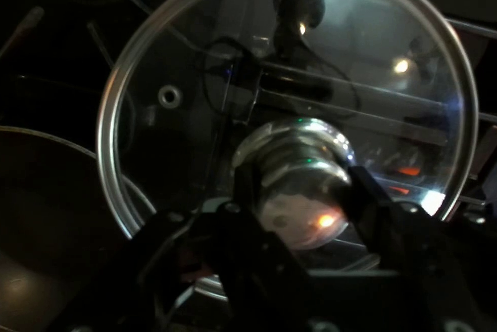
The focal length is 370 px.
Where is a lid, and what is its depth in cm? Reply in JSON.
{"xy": [385, 78], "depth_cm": 18.3}
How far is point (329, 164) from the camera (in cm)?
15.2
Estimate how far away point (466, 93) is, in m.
0.178
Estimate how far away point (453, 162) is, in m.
0.193
